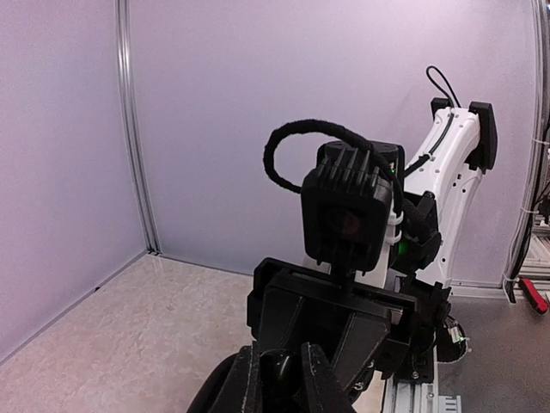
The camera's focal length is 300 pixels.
Estimate the camera's range to point x=531, y=119.
I'd estimate 45.2 cm.
Estimate the camera's range to point x=128, y=360.
I'd estimate 47.5 cm.
Estimate the camera's range to point x=229, y=116.
I'd estimate 69.1 cm.
Estimate the camera's range to point x=455, y=114.
I'd estimate 36.2 cm.
Estimate the camera's range to point x=65, y=391.
I'd estimate 38.1 cm.
Estimate the camera's range to point x=487, y=99.
I'd estimate 47.9 cm.
Need depth of point x=340, y=22 from the camera.
The depth is 53.1 cm.
